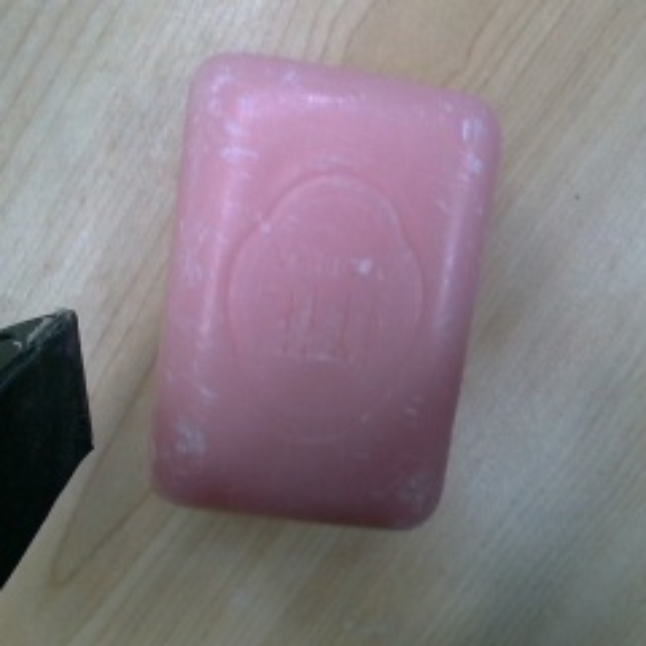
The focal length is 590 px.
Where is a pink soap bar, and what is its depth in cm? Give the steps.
Location: (340, 168)
Edges: (289, 516), (352, 73)
Size in pixels = √((352 − 289)² + (516 − 73)²) = 447 px
True size ≈ 7.3 cm
Depth = focal length × true size / size in pixels = 590 × 7.3 / 447 = 9.6 cm
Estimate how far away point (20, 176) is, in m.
0.117
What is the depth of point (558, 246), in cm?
12.6
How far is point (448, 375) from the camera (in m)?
0.097
